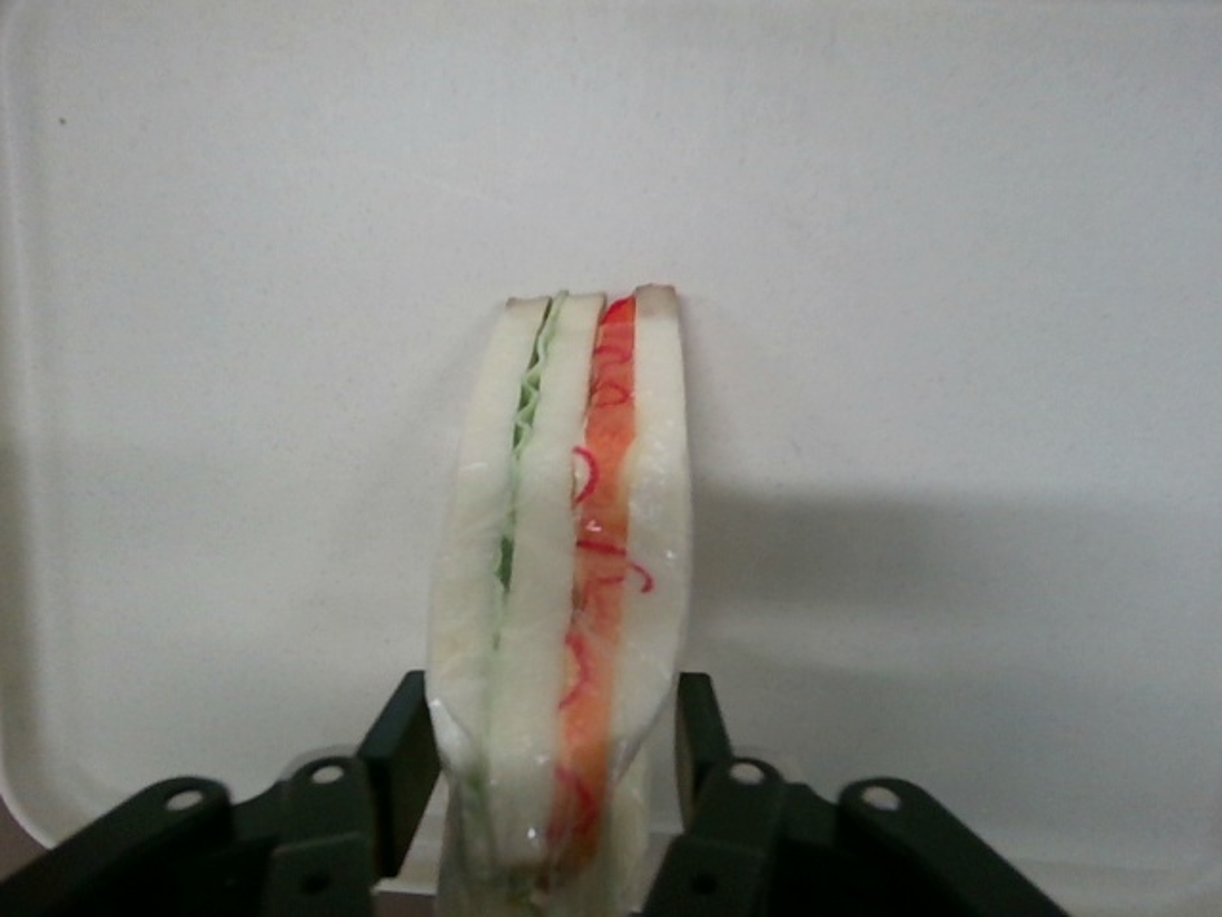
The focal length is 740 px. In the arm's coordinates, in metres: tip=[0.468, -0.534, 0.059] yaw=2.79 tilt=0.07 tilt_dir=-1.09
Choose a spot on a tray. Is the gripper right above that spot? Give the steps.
Tray: at (930, 220)
Where the gripper would land: (561, 705)
Gap right in the image: about 0.095 m
Gap up in the image: about 0.113 m
Image right, in the arm's axes = (cos(yaw), sin(yaw)) = (cos(2.79), sin(2.79)) = (-0.939, 0.344)
Image up, in the arm's axes = (-sin(yaw), cos(yaw)) = (-0.344, -0.939)
Move = gap right * image right + gap up * image up = 0.095 * (-0.939, 0.344) + 0.113 * (-0.344, -0.939) = (-0.128, -0.073) m
New position = tip + move = (0.468, -0.534) + (-0.128, -0.073) = (0.340, -0.607) m
Distance to move = sqrt((-0.128)^2 + (-0.073)^2) = 0.147 m
Lined up (within 0.02 m)? 0.147 >= 0.02, so no
